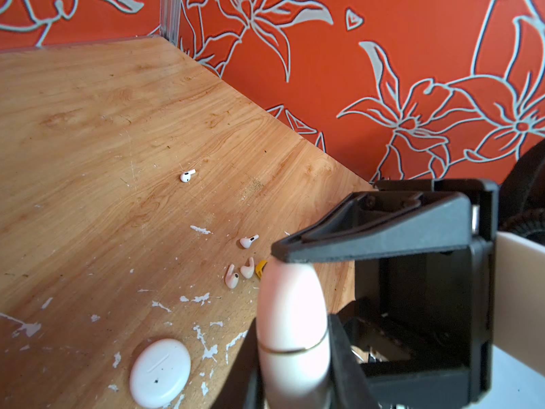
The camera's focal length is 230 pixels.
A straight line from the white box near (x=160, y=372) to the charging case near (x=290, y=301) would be 22.1 cm long.
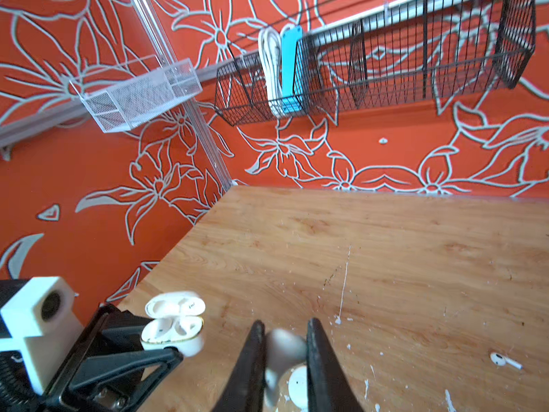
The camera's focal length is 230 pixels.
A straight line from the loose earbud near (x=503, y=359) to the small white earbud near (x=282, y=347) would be 41.0 cm long.
